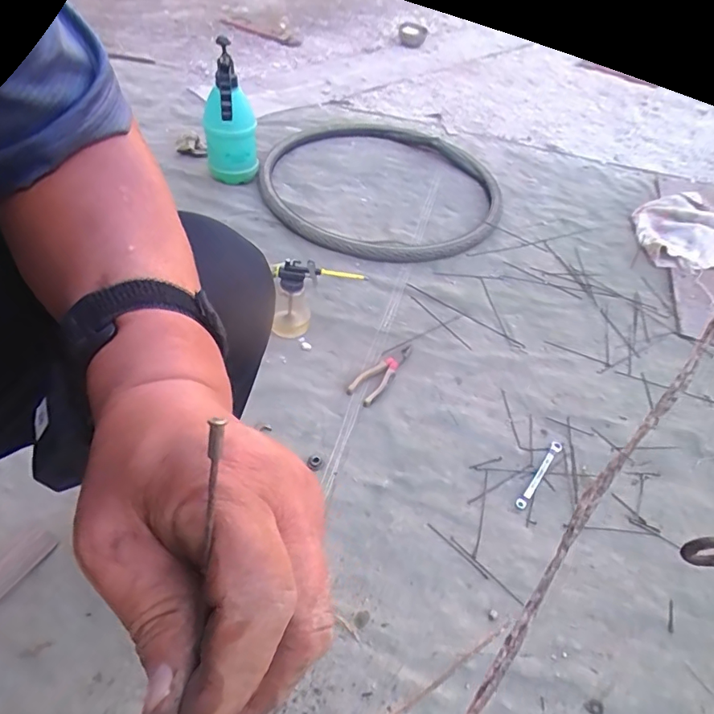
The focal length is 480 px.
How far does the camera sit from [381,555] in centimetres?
68.0

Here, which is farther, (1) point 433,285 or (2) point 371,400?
(1) point 433,285

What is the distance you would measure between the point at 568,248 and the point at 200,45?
1.591m

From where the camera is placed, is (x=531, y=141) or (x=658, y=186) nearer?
(x=658, y=186)

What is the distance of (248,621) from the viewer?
127 millimetres

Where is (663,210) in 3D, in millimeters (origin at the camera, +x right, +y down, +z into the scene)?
(713, -341, 1127)

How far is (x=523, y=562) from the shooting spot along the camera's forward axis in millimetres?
684

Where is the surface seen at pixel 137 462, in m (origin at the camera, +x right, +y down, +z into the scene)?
(-0.071, 0.034, 0.157)

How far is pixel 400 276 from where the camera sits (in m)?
1.037

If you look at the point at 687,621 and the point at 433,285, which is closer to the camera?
the point at 687,621

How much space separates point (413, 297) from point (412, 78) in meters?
1.268

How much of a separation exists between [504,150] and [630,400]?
3.140 ft

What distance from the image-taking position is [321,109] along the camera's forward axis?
1.644 m

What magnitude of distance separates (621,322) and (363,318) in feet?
1.750

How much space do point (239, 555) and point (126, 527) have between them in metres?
0.048

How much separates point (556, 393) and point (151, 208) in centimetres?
77.4

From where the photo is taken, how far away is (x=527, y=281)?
41.96 inches

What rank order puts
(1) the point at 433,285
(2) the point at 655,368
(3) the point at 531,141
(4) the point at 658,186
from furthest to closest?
(3) the point at 531,141 > (4) the point at 658,186 > (1) the point at 433,285 > (2) the point at 655,368

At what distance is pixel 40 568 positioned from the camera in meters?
0.617

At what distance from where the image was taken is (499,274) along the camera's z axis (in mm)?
1082

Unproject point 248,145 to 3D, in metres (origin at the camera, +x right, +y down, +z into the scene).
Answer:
(-0.264, -0.511, 1.174)

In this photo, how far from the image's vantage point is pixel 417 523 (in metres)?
0.708

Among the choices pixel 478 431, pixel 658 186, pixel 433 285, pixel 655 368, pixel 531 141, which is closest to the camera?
pixel 478 431
